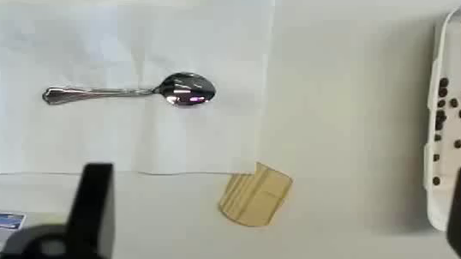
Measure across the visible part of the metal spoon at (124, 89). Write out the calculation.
Real size ≈ 17.0 cm
Edge pixels: (44, 89), (216, 89)
Size in the image = 216 − 44 = 172 px
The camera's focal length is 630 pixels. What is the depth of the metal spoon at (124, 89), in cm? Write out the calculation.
Distance = focal length × real size / size in the image = 630 × 17.0 / 172 = 62.3 cm
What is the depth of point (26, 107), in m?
0.623
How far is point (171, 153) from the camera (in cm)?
65.3
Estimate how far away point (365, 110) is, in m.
0.657
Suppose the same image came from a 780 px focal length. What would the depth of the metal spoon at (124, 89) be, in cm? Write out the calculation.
Distance = focal length × real size / size in the image = 780 × 17.0 / 172 = 77.1 cm
